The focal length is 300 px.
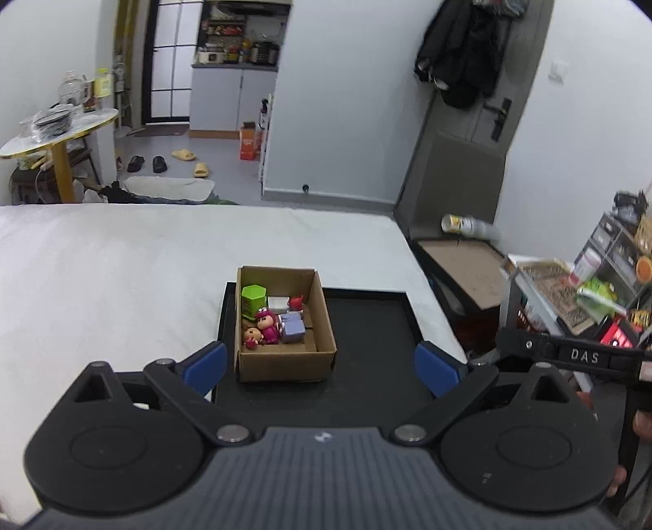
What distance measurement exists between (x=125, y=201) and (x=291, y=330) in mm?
1554

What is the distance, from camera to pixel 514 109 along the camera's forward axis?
910mm

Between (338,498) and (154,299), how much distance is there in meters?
0.627

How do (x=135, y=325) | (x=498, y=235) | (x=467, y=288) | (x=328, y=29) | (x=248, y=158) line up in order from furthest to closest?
(x=248, y=158) → (x=328, y=29) → (x=498, y=235) → (x=467, y=288) → (x=135, y=325)

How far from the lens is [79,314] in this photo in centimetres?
48.3

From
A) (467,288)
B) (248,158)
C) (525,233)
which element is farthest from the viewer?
(248,158)

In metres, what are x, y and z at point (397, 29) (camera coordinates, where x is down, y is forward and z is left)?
(-1.308, 1.203, -0.401)

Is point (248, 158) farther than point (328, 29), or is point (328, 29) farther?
point (248, 158)

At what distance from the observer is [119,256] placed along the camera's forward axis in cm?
63.6

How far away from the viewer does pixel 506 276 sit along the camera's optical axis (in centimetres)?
53.9

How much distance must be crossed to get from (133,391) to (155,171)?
2.220m

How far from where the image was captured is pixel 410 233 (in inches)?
40.69

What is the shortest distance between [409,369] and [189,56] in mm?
3196

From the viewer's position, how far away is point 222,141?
7.925 feet

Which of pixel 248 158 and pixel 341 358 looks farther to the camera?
pixel 248 158

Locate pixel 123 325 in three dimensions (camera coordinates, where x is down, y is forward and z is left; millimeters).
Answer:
(99, 498, 388)

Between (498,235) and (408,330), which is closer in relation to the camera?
(408,330)

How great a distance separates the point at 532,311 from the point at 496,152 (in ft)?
2.129

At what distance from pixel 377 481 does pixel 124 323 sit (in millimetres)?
606

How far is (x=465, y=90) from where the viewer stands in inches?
43.52

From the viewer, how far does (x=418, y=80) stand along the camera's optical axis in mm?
1422

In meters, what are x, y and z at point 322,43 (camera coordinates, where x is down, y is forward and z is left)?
(-1.211, 1.269, -0.001)

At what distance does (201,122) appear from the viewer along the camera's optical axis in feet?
7.776
